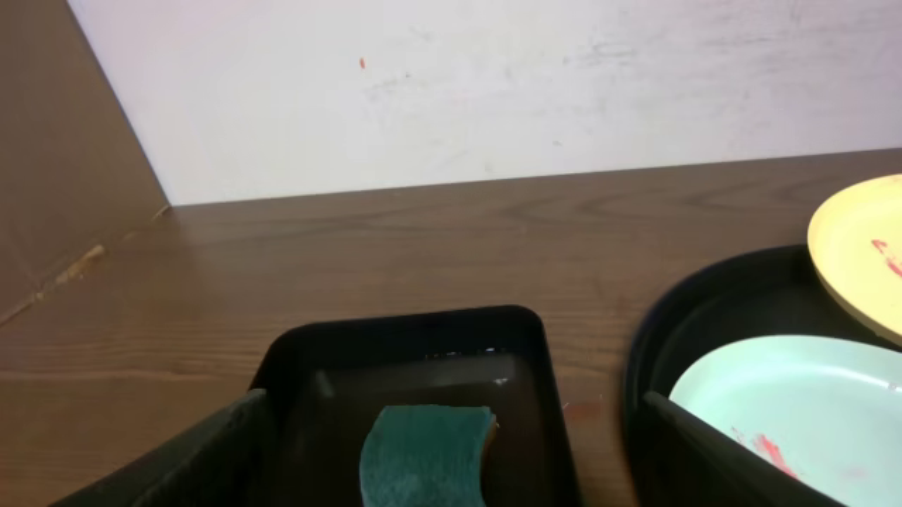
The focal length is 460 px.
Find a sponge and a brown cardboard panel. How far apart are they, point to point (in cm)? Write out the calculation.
Sponge: pixel (427, 454), depth ≈ 24.0 cm
Brown cardboard panel: pixel (64, 155), depth ≈ 54.5 cm
Gap across the image ≈ 50.9 cm
Depth gap = 54.5 − 24.0 = 30.5 cm
Straight-line distance = √(gap across the image² + depth gap²) = √(50.9² + 30.5²) = 59.3 cm
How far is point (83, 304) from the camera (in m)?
0.485
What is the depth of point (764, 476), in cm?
6.1
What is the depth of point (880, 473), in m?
0.227
